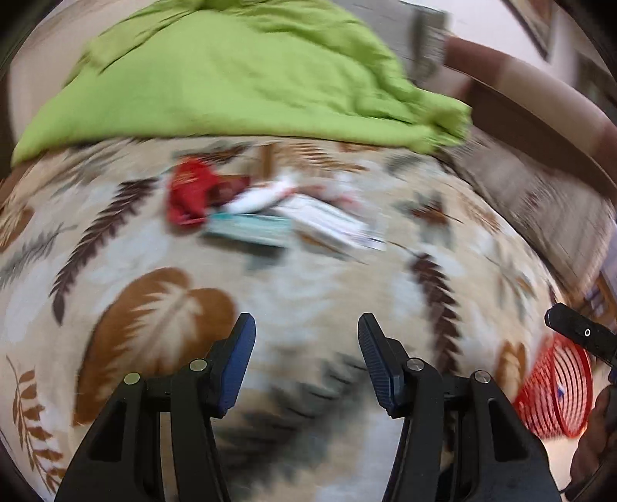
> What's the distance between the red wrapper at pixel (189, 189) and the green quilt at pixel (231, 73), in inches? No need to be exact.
about 15 inches
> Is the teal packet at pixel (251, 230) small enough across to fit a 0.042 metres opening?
yes
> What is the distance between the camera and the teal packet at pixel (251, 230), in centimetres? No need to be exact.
about 21 centimetres
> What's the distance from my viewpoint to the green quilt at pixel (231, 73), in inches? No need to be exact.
about 15 inches
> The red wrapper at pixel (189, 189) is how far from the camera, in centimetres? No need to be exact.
about 21 centimetres
